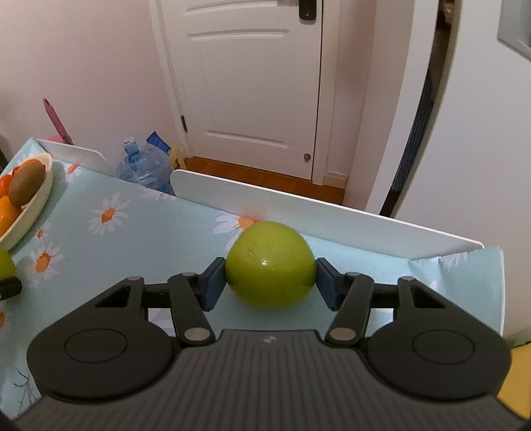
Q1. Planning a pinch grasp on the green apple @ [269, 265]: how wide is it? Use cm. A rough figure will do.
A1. 5 cm

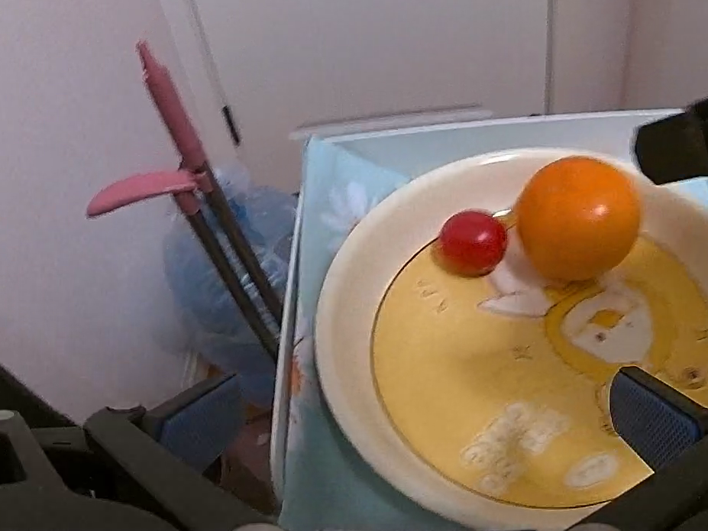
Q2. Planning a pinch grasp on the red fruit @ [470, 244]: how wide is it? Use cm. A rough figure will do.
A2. 3 cm

